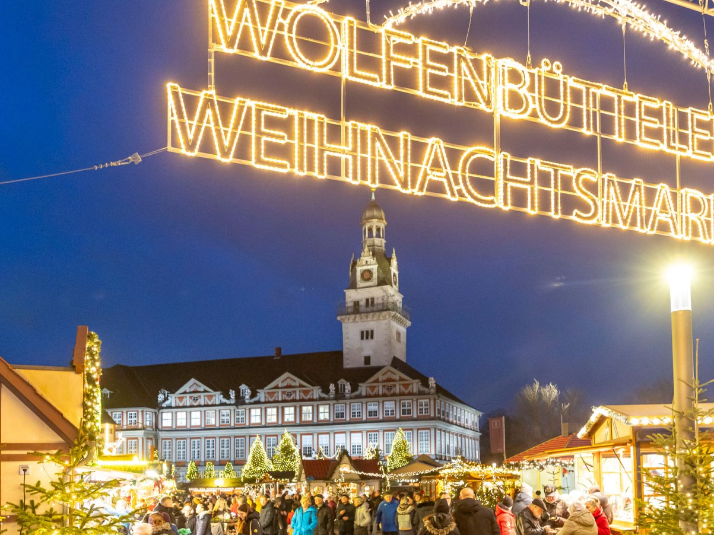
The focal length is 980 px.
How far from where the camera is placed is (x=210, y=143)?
960 cm

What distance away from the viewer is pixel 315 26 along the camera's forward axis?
33.4 ft

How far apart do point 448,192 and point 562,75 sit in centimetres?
218

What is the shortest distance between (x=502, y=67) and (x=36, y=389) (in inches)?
368

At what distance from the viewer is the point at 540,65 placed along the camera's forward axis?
38.2 ft

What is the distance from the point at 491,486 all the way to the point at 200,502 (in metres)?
11.7

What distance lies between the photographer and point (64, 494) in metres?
7.82

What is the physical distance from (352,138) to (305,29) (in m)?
1.21

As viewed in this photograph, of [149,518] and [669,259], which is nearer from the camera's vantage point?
[669,259]

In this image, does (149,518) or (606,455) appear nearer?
(149,518)

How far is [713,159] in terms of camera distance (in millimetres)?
12879

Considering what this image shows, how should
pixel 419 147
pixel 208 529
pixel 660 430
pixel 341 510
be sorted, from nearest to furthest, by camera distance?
pixel 419 147 → pixel 208 529 → pixel 660 430 → pixel 341 510

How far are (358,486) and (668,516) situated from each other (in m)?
46.1

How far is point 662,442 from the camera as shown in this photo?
32.0 ft

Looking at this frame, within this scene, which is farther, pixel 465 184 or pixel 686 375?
pixel 465 184

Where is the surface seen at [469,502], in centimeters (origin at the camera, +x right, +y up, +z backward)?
(120, -250, -1048)

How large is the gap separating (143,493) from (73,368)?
210 inches

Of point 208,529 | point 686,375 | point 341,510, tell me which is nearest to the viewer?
point 686,375

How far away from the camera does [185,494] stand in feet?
171

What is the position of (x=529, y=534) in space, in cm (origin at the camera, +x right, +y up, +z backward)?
(212, -328, -1208)

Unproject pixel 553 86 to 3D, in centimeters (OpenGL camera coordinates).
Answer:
(234, 216, -1168)

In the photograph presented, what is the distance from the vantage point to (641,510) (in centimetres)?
1007

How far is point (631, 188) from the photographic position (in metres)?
11.9
